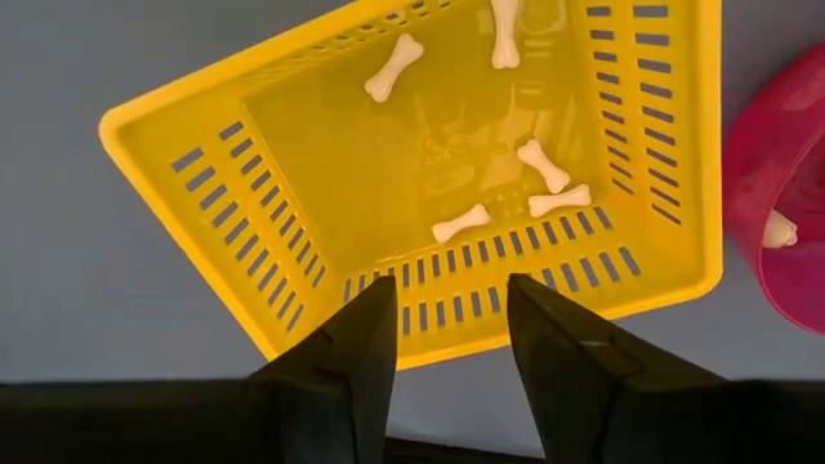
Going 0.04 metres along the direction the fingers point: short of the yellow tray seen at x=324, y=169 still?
Yes.
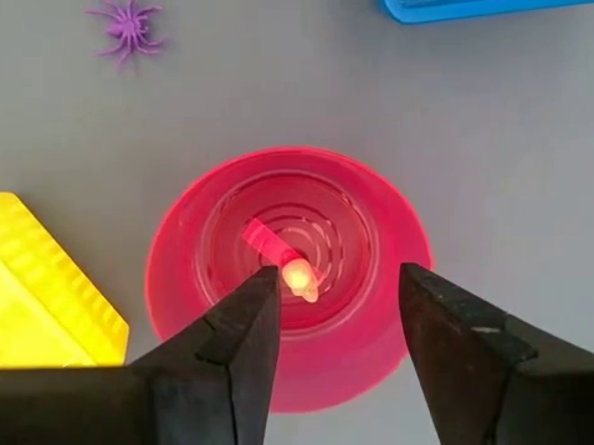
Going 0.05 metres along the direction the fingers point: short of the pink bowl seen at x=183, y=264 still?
Yes.
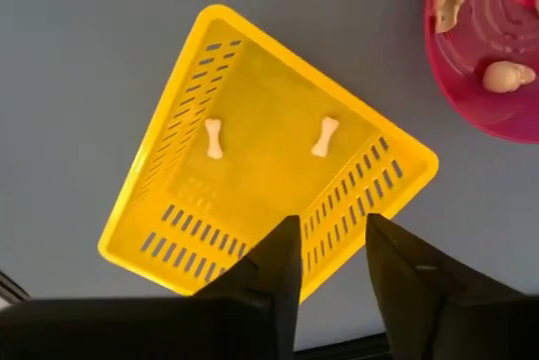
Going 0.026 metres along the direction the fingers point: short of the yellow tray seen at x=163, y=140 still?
Yes.
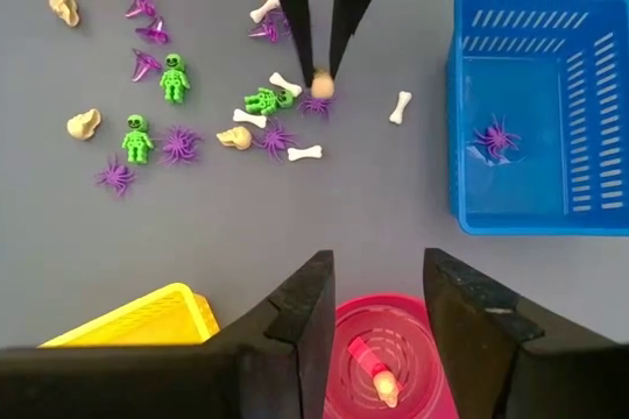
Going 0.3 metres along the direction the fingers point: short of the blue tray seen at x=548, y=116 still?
No.
